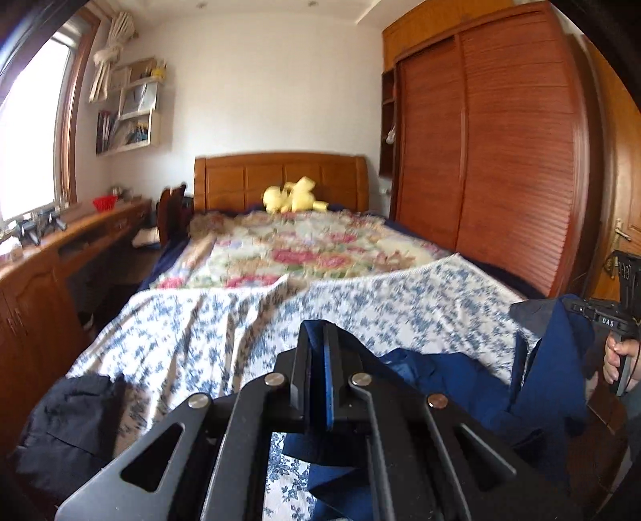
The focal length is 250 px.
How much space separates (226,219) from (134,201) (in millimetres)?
821

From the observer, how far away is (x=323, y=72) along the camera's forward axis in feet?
5.372

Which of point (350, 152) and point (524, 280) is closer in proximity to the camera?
point (524, 280)

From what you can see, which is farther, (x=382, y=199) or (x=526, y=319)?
(x=382, y=199)

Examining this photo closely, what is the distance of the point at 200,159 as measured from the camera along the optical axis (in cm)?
163.8

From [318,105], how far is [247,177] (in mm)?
868

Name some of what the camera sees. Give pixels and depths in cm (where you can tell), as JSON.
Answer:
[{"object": "yellow plush toy", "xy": [293, 196], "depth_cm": 174.2}, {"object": "wardrobe", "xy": [501, 160], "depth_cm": 82.5}, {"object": "black garment", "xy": [68, 425]}, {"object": "large navy blue jacket", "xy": [461, 381], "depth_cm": 40.9}, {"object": "bed", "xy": [248, 329], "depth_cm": 59.1}, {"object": "wooden desk", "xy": [60, 257]}]

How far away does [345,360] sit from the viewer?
3.45 inches

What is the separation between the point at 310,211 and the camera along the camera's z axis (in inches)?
68.39

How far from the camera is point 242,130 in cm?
168.6

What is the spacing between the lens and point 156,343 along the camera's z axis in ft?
1.643

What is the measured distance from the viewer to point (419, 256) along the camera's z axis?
3.450 ft

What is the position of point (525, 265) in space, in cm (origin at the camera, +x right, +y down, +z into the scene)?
(88.9, -0.4, 78.0)

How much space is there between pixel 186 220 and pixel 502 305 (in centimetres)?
173.7

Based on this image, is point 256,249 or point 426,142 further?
point 426,142

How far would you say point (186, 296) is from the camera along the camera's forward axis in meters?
0.734

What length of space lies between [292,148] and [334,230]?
0.851 metres

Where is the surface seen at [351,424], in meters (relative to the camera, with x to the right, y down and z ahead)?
(0.010, 0.045, 0.060)
